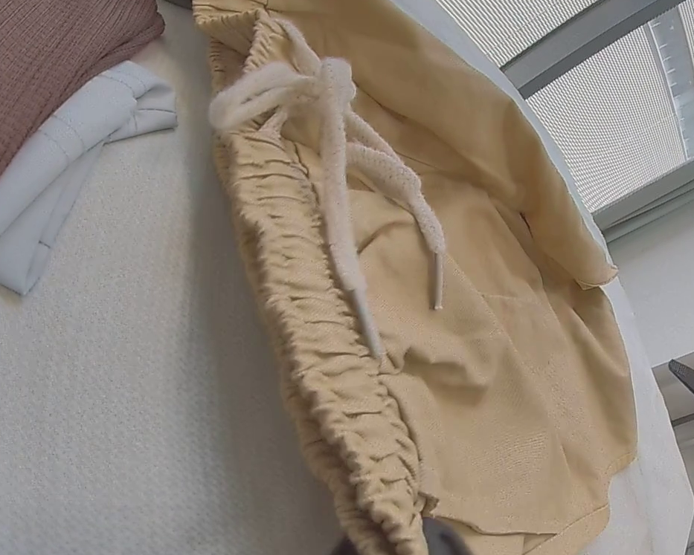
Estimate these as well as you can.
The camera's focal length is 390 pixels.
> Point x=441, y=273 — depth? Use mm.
142 mm.
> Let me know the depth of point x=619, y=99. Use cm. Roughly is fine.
129 cm.
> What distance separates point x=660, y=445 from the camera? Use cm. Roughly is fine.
50 cm.
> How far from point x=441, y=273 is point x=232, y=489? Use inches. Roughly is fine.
4 in.
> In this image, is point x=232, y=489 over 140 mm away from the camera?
No.
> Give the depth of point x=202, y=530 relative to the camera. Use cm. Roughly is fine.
8 cm.
